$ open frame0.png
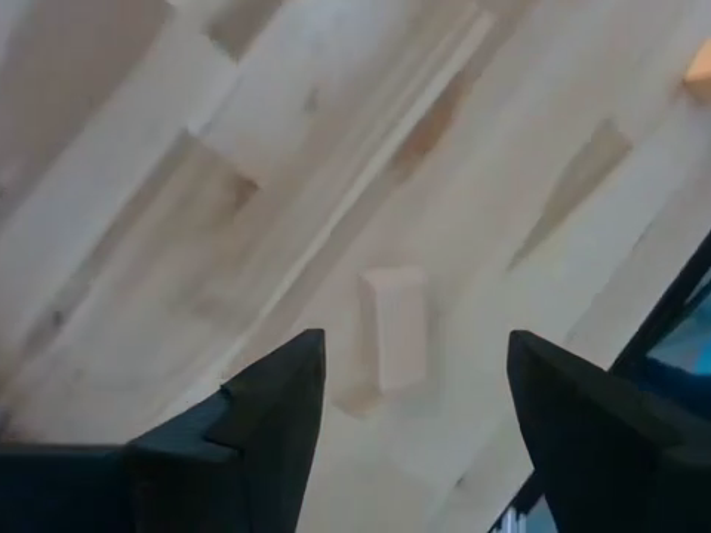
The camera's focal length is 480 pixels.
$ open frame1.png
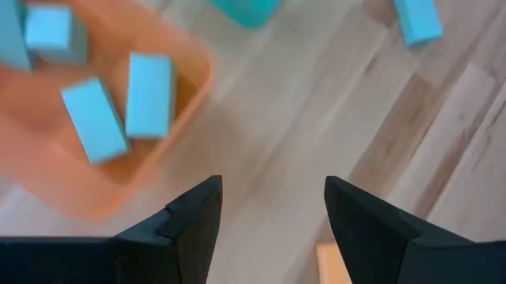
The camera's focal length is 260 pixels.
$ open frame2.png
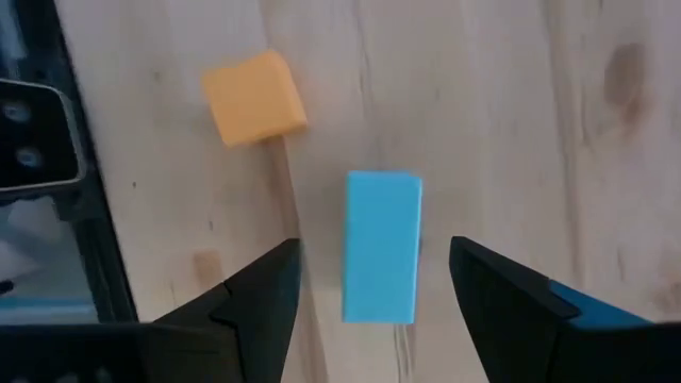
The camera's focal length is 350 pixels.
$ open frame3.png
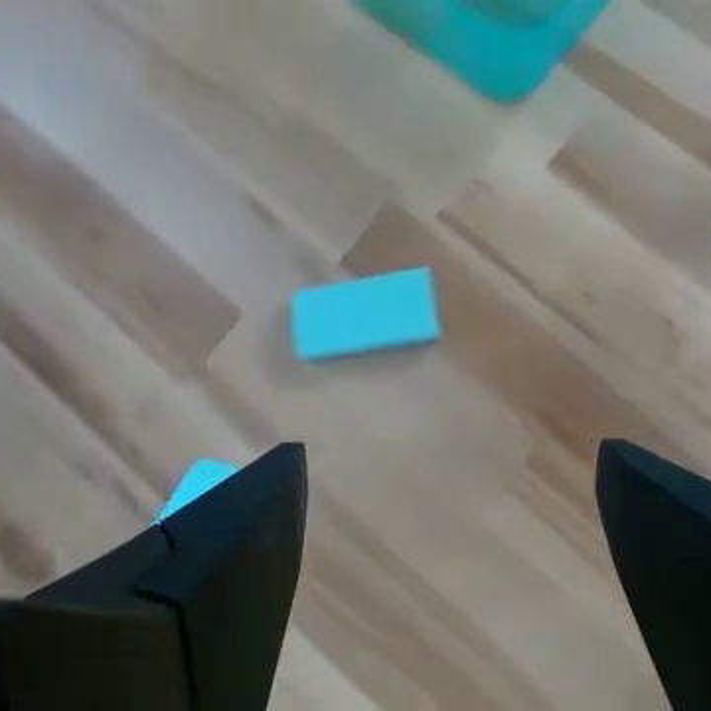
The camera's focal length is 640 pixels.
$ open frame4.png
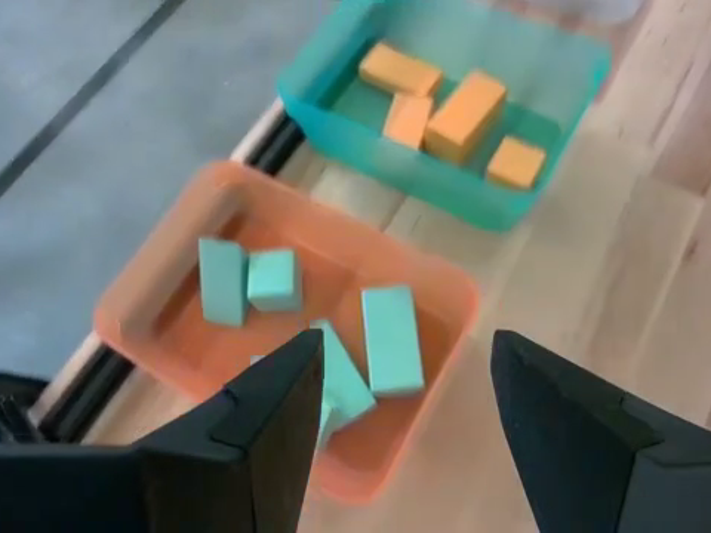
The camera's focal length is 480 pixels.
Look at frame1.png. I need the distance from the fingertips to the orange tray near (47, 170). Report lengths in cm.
Approximately 19.7 cm.
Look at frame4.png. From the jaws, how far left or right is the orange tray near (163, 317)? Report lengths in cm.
Left: 14.9 cm.
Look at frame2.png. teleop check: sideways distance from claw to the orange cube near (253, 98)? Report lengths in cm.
Left: 4.6 cm.
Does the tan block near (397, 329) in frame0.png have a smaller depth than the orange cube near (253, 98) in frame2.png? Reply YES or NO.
NO.
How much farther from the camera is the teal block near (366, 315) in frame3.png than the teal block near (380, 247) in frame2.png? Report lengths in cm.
13.8 cm.
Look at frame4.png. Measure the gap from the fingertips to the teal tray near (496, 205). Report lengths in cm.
Approximately 19.6 cm.
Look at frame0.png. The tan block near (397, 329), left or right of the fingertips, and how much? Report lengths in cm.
Left: 0.1 cm.
